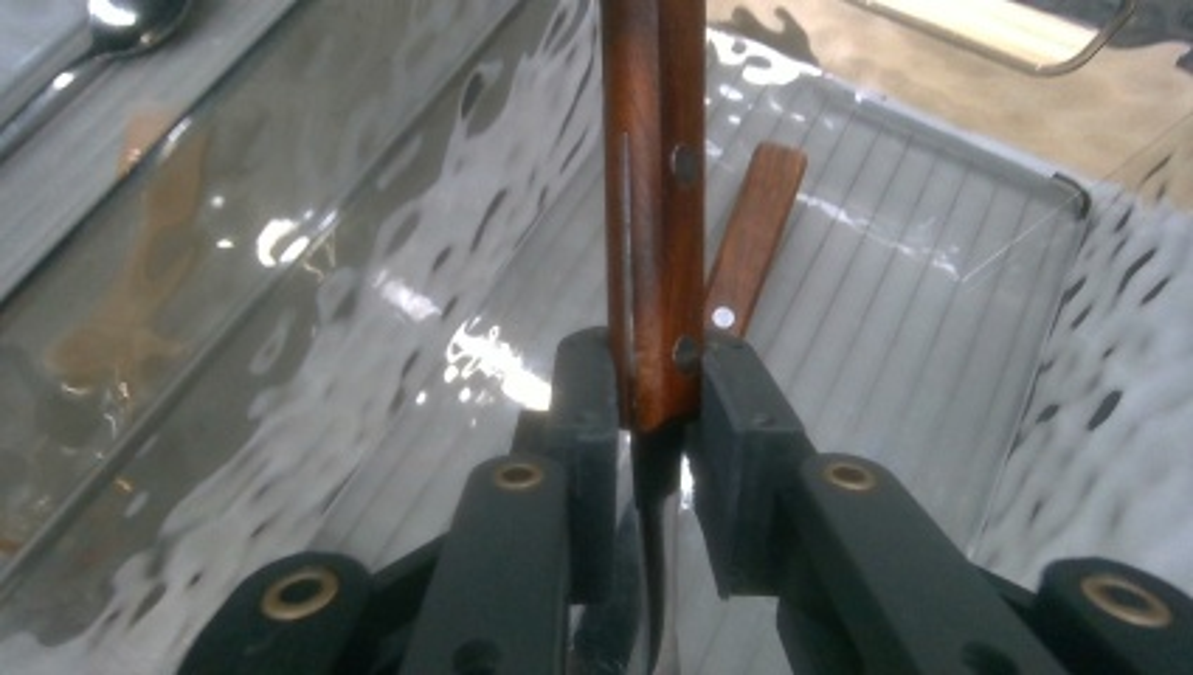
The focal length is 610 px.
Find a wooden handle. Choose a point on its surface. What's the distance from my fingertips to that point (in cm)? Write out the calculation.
Where the fingertips would meet: pixel (644, 374), depth ≈ 11.2 cm
Wooden handle: pixel (769, 192), depth ≈ 17.8 cm
Ahead = object depth - fingertip depth = 17.8 - 11.2 = 6.6 cm
Right of the fingertips ≈ 4.2 cm
Down from the fingertips ≈ -4.9 cm
Straight-line distance = √(ahead² + right² + down²) = √(6.6² + 4.2² + (-4.9)²) = 9.2 cm
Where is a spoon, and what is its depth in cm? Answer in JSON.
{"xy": [150, 26], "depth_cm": 20.7}
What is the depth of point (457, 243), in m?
0.148
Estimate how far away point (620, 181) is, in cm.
8.5
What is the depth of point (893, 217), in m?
0.193
